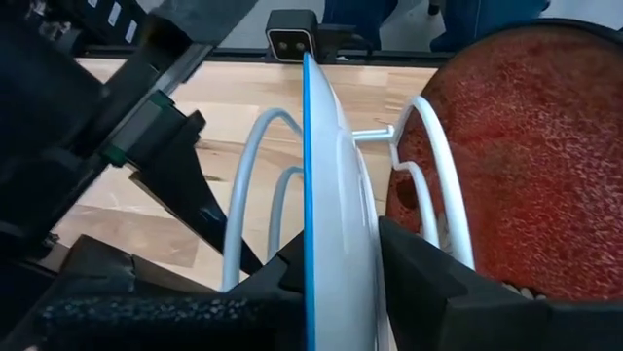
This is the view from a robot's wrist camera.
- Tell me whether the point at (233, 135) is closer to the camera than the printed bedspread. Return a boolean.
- Not visible.
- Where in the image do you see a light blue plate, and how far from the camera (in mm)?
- (335, 146), 86 millimeters
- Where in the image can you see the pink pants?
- Not visible.
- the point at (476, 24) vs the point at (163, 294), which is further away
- The point at (476, 24).
